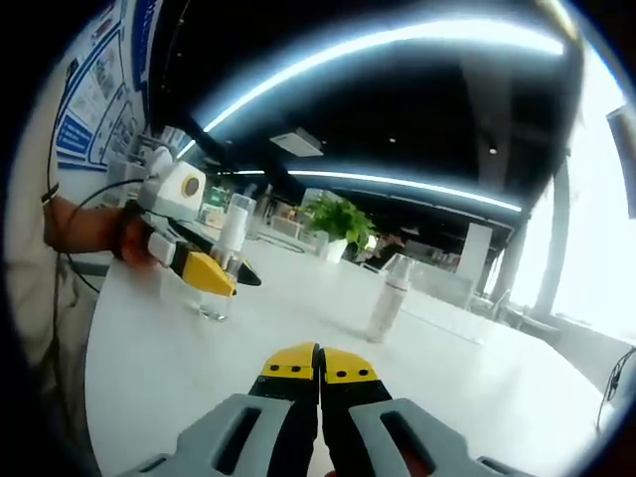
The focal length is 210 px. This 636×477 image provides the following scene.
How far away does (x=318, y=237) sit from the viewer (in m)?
1.076

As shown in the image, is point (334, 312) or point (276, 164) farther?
point (276, 164)

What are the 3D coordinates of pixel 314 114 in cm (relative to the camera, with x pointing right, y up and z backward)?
(-20.2, 216.0, -301.3)

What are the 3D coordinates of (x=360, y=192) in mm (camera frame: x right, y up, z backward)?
(923, 1469, -5671)

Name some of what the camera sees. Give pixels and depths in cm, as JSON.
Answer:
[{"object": "potted plant", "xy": [338, 221], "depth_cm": 97.5}, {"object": "cover", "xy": [237, 221], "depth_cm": 17.5}]

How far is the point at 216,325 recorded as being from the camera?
0.564 feet

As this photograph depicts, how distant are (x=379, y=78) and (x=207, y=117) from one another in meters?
3.928

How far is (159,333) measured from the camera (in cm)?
11.7

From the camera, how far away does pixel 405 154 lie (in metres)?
3.241

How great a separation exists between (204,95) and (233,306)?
4.552 metres

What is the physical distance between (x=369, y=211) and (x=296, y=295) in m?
5.711

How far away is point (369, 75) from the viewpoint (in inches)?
71.86

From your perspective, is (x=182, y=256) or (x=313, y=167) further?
(x=313, y=167)

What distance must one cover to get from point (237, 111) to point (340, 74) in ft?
8.154

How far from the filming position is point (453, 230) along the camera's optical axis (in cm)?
521.7

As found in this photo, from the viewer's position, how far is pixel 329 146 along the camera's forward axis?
3.941 meters

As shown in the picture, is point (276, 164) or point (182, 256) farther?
point (276, 164)

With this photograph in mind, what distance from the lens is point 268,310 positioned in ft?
0.842
